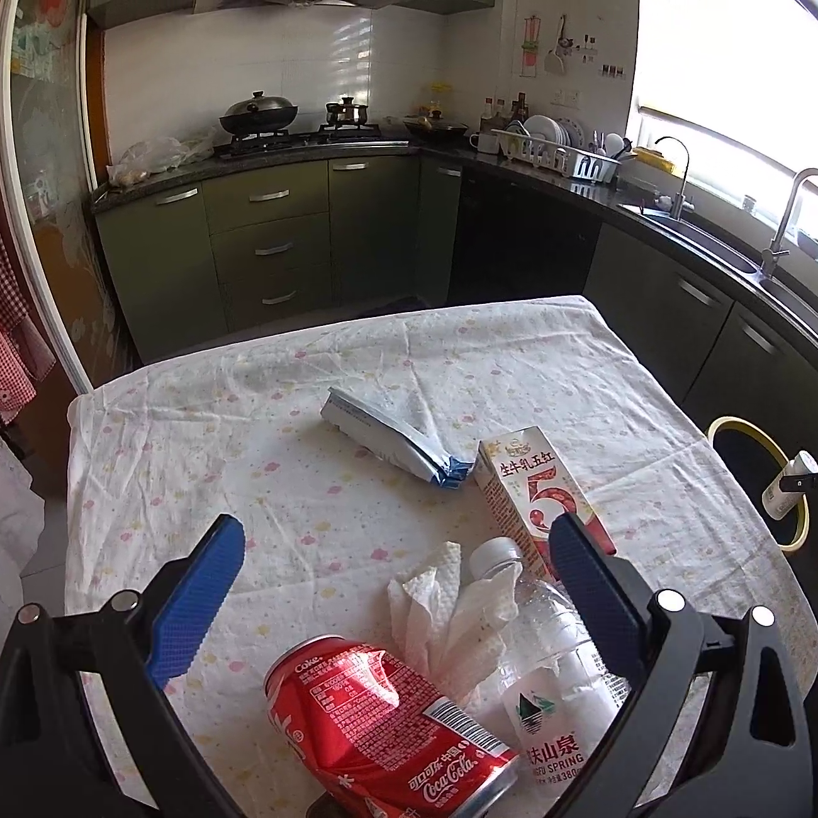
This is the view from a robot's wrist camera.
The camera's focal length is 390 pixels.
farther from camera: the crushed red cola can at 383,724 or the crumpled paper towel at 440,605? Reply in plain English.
Of the two, the crushed red cola can at 383,724 and the crumpled paper towel at 440,605, the farther is the crumpled paper towel.
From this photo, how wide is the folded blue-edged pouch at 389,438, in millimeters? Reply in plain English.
To fit around the folded blue-edged pouch at 389,438, the fingers should spread 30 millimeters.
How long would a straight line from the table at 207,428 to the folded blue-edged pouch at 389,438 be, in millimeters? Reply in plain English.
The segment joining the table at 207,428 and the folded blue-edged pouch at 389,438 has a length of 158 millimeters.
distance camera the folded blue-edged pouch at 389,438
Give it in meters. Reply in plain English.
Along the camera's viewing axis, the folded blue-edged pouch at 389,438 is 0.281 meters out.
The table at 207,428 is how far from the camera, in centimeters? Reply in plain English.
The estimated depth of the table at 207,428 from the camera is 30.4 centimeters.
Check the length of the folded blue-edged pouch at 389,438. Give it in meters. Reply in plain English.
The true length of the folded blue-edged pouch at 389,438, not its pixel size, is 0.123 meters.
